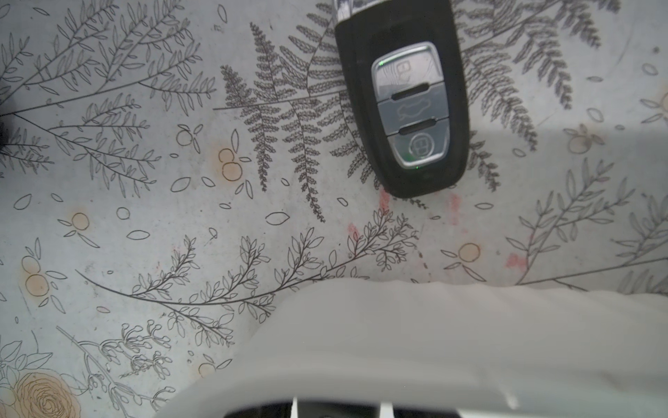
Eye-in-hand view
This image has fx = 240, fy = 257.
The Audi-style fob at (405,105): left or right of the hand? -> Right
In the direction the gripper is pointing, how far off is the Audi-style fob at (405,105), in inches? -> Roughly 0.9 inches
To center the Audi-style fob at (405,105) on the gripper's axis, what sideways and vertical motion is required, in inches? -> Right by 0.9 inches; up by 3.2 inches
